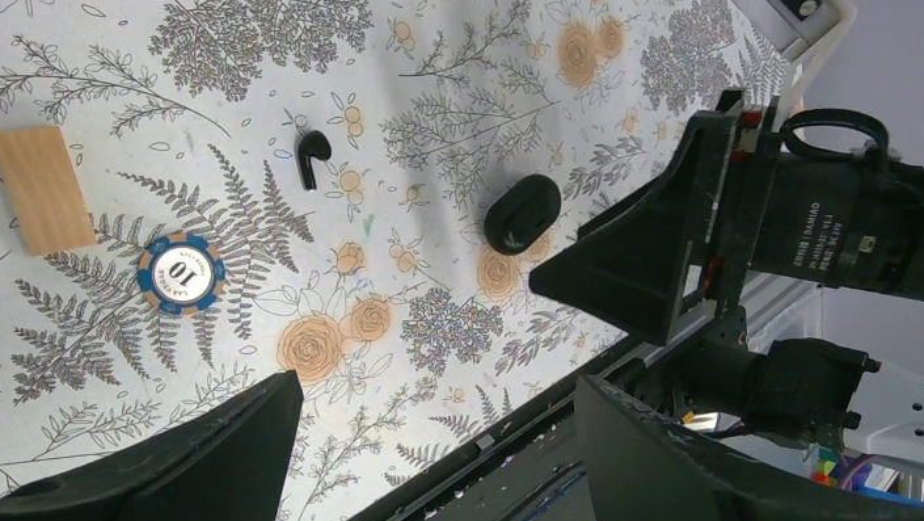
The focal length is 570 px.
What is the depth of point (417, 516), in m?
0.389
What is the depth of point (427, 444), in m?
0.384
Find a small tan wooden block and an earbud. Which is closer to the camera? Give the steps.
Small tan wooden block: pixel (29, 150), depth ~ 22.5 cm
Earbud: pixel (315, 147), depth ~ 30.1 cm
Depths: 22.5 < 30.1
Closer to the camera: small tan wooden block
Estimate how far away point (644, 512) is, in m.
0.099
